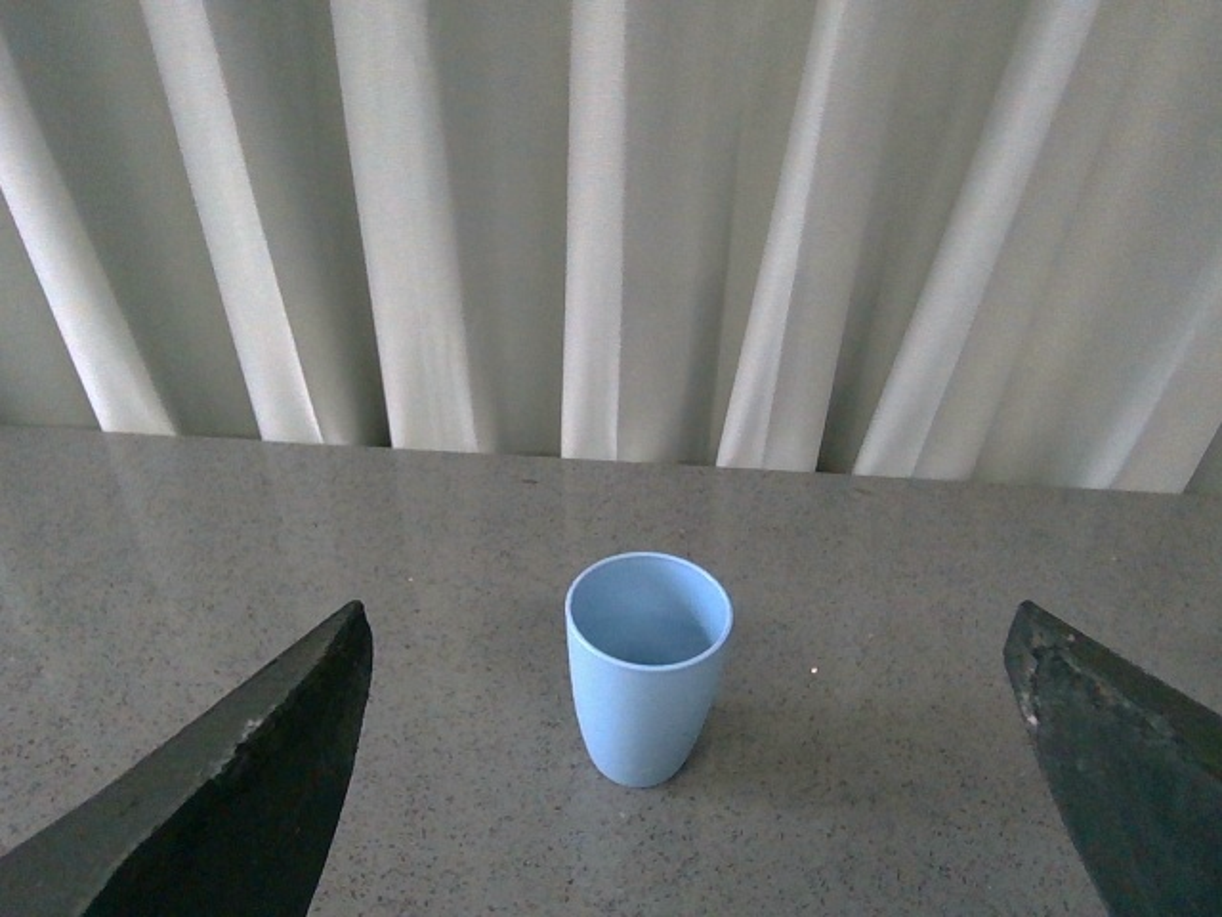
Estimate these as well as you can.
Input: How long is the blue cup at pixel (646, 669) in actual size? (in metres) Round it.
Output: My estimate is 0.12 metres.
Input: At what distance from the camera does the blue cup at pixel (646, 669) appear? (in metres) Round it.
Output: The depth is 0.32 metres.
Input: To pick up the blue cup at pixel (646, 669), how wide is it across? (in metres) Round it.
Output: Close to 0.07 metres.
